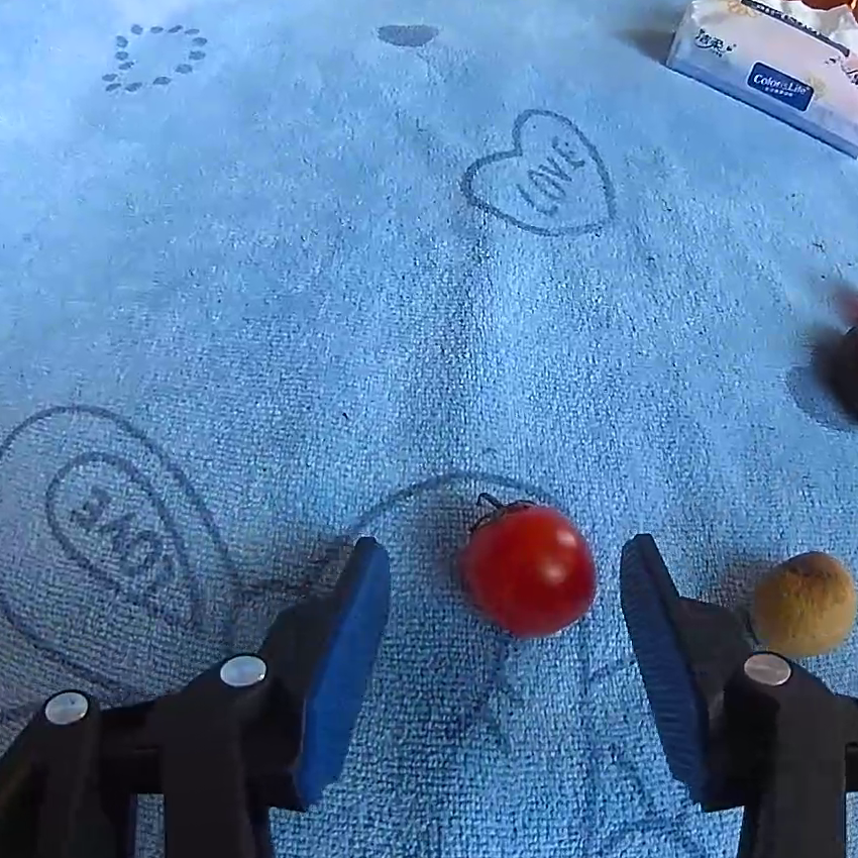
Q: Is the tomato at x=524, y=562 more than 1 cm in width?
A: Yes.
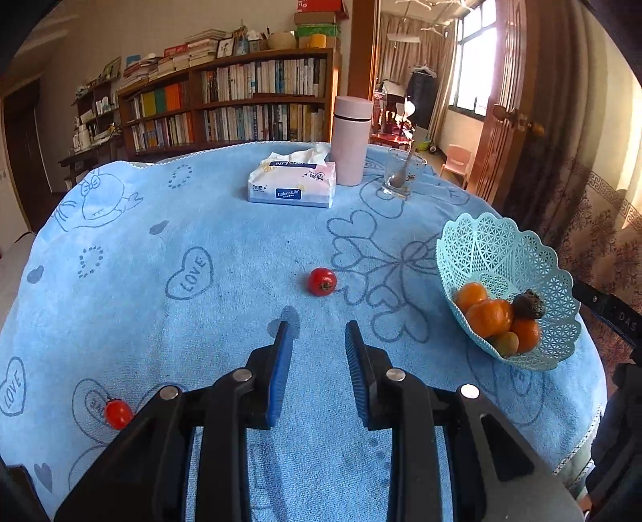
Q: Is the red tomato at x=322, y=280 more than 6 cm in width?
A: No.
